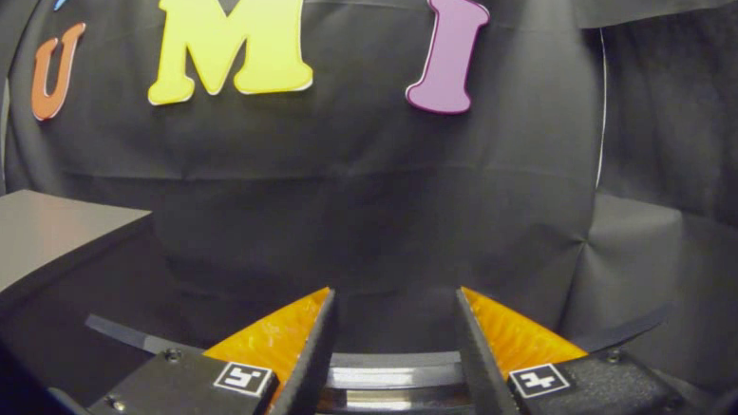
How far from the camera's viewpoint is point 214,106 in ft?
1.66

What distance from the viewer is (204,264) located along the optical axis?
0.61 metres

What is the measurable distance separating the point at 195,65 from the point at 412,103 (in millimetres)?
447

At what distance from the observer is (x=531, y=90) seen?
508 millimetres

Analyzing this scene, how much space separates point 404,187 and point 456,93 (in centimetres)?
24.0

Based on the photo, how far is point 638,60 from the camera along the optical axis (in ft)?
1.15

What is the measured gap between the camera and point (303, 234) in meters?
0.61

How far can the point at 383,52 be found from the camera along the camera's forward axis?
19.82 inches

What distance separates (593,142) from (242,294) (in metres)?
0.86

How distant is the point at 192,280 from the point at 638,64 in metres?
1.12

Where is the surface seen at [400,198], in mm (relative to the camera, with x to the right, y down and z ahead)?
(62, -19, 609)

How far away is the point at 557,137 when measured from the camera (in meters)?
0.52

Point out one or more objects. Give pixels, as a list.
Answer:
- little square marker tag (243,378)
- washing machine (393,390)

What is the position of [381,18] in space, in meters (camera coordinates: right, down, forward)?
(0.013, -0.408, 0.475)

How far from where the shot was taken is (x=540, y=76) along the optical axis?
1.615ft

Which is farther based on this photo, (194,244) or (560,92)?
(194,244)

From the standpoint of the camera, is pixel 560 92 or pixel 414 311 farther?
pixel 414 311
